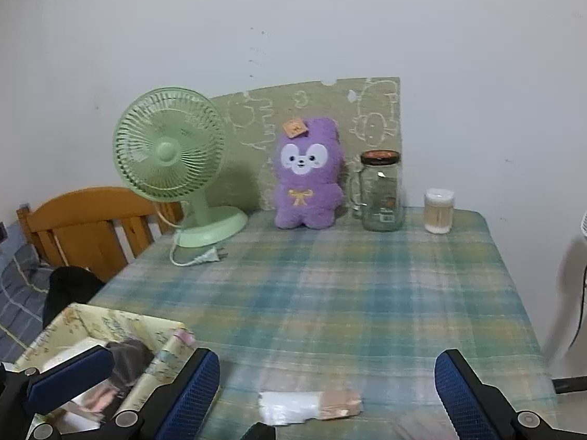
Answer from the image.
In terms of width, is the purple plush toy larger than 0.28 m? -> nope
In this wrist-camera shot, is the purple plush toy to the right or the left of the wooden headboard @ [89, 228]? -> right
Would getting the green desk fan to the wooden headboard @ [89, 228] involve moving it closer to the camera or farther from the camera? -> farther
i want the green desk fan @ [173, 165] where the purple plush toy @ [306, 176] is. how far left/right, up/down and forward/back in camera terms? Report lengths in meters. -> 0.229 m right; 0.007 m down; 0.088 m forward
